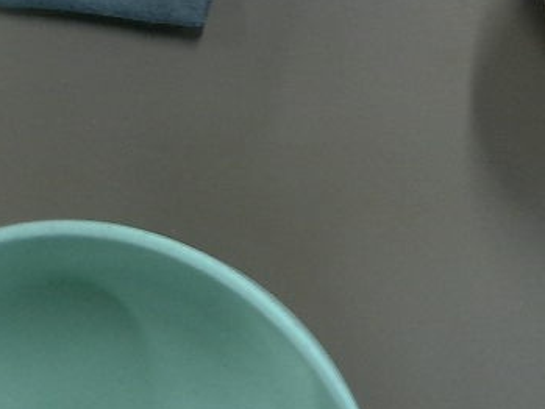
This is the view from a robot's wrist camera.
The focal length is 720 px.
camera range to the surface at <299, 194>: 38.7 cm
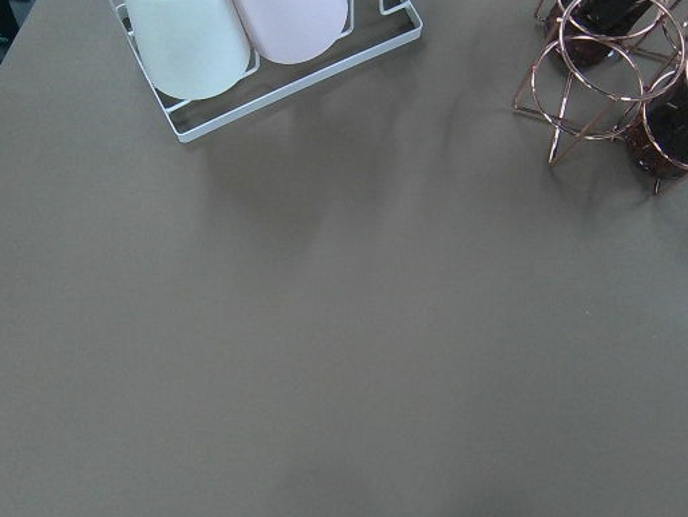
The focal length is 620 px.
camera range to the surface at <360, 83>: 52.5 cm
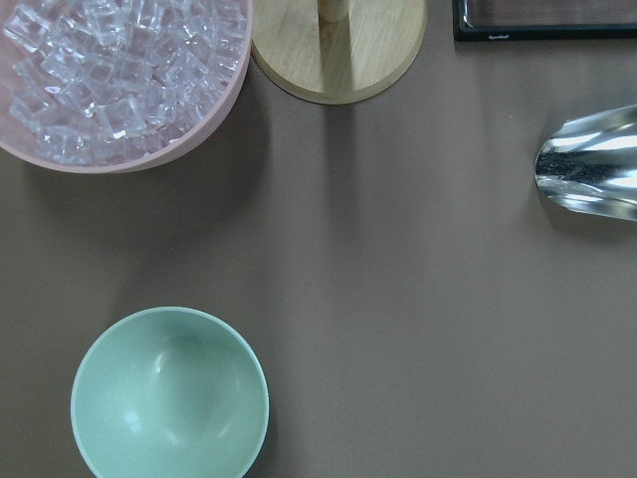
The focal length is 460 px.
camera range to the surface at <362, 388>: 36.2 cm
